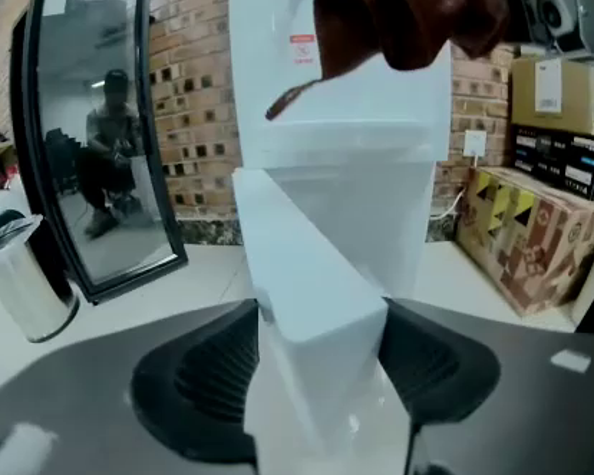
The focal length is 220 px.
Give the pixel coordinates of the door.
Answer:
[309, 273]

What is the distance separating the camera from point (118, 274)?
649 millimetres

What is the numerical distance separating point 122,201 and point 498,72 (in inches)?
52.66

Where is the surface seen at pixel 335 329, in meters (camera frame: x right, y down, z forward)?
(0.014, 0.035, 0.080)

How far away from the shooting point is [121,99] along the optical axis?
46.8cm

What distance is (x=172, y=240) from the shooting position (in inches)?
28.05

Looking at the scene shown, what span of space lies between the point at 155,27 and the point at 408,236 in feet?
3.475

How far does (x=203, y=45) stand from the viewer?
518 mm

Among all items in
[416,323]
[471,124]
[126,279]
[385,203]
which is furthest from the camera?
[126,279]

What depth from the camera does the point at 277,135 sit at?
264mm

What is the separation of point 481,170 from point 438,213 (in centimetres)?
21.7

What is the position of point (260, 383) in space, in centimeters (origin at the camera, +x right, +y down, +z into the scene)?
(-7.5, 29.6, 40.9)

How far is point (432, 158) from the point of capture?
255 millimetres

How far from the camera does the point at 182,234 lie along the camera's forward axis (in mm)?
899

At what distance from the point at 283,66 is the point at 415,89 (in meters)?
0.189

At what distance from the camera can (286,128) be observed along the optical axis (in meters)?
0.258

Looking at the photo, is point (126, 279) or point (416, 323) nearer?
point (416, 323)

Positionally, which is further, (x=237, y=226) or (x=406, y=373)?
(x=237, y=226)
